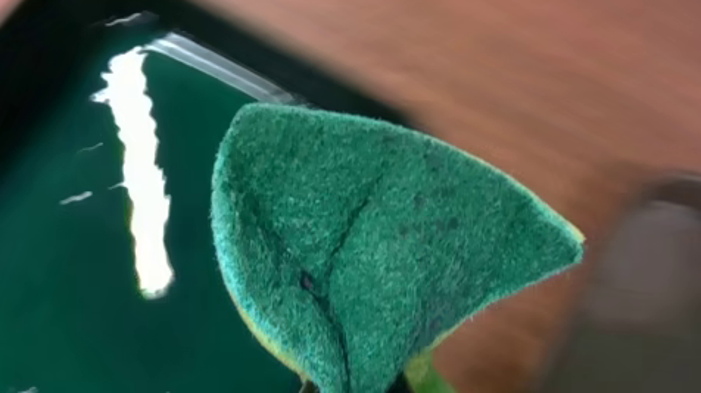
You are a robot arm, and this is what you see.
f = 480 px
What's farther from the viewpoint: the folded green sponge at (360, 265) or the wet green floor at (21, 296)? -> That's the wet green floor.
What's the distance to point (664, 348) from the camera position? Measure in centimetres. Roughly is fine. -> 23 centimetres or so.
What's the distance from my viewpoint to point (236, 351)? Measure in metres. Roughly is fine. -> Roughly 0.21 metres.
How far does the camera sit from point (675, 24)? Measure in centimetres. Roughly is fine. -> Point (675, 24) sits about 29 centimetres away.
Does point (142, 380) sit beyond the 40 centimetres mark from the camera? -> No.
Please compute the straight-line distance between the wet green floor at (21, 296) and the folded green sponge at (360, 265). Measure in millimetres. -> About 184 millimetres, straight-line.
